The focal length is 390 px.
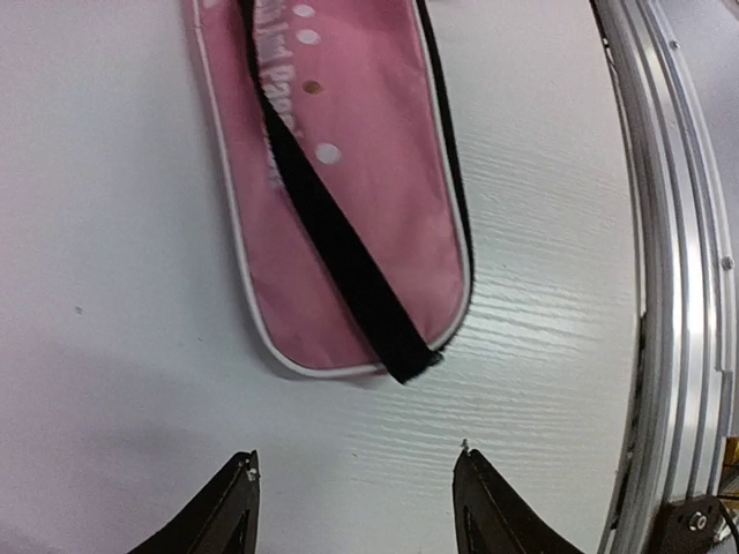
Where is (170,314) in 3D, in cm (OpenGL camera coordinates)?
(-9.7, -2.3, -18.6)

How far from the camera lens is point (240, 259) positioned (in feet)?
0.617

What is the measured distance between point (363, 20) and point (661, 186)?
0.249 meters

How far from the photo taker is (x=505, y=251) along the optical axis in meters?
0.214

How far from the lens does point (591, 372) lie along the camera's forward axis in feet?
0.669

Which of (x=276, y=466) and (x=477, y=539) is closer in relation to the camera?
(x=477, y=539)

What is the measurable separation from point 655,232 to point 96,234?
369mm

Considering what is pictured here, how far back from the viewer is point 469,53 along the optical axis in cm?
24.6

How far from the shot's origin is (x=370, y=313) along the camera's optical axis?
17.0 cm

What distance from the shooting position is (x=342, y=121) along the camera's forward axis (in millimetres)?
186

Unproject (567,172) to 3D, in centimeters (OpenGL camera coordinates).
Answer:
(14.0, 6.5, -23.2)

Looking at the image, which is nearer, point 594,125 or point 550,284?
point 550,284

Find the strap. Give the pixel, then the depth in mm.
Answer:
(335,248), 175 mm

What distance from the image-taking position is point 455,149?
211 millimetres

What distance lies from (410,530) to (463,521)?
0.119m

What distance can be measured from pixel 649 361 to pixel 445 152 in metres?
0.193

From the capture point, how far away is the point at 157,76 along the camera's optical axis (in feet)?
0.708

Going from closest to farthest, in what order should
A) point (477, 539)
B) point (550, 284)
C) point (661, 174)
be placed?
1. point (477, 539)
2. point (550, 284)
3. point (661, 174)
